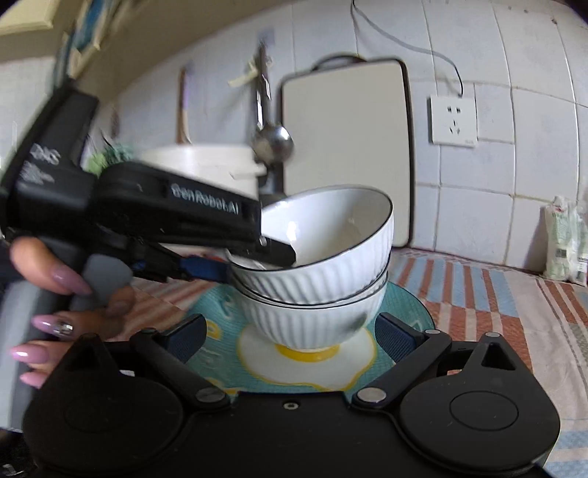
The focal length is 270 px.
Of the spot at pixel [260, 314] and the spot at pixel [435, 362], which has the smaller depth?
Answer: spot at pixel [435, 362]
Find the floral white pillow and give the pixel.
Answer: not in the image
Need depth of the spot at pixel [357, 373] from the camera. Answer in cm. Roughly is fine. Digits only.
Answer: 18
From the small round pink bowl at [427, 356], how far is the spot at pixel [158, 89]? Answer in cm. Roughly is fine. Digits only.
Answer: no small round pink bowl in view
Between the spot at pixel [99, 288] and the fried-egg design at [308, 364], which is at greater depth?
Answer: fried-egg design at [308, 364]
